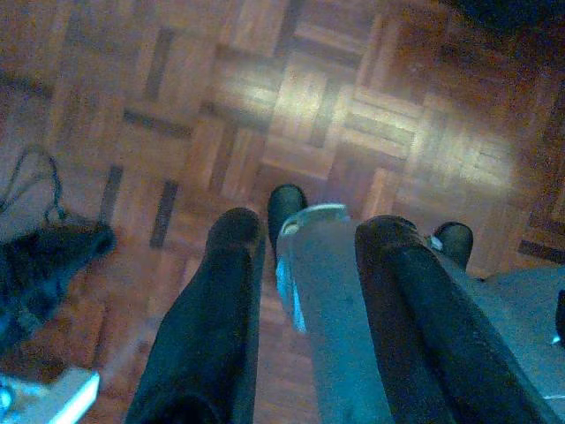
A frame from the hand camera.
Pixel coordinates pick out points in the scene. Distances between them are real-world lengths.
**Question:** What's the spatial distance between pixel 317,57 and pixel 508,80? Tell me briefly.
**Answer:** 0.334 m or so.

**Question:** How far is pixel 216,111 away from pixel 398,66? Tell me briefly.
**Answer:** I'd say 0.320 m.

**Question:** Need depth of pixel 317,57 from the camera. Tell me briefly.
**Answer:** Depth: 0.609 m.

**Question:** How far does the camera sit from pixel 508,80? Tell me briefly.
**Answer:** Its depth is about 0.618 m.

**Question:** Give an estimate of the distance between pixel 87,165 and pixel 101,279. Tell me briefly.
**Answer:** Straight line: 0.203 m.

